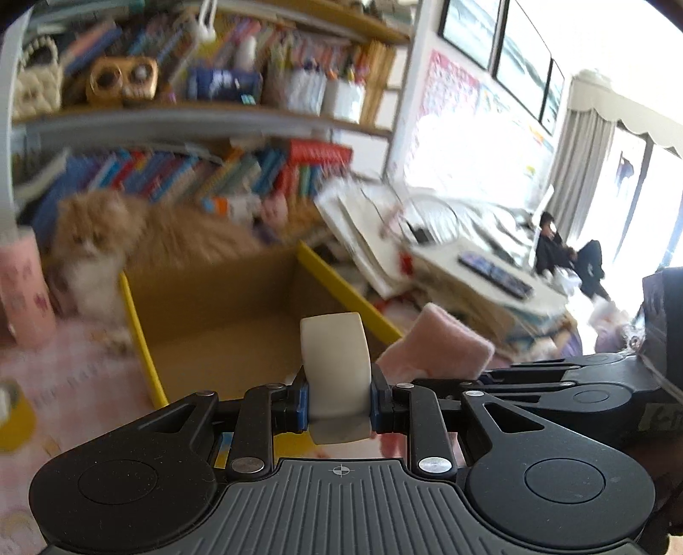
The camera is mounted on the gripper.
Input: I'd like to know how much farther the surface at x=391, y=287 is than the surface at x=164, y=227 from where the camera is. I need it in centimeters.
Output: 15.7 cm.
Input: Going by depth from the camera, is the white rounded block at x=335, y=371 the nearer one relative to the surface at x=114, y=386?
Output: Yes.
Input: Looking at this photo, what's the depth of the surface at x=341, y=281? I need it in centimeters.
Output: 37.7 cm.
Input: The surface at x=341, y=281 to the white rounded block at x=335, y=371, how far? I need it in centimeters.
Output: 26.1 cm.
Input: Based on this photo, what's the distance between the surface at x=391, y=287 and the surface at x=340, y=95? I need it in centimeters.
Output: 46.0 cm.
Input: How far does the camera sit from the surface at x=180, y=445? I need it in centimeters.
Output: 6.1 cm.
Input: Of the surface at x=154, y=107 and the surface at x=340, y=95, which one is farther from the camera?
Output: The surface at x=340, y=95.
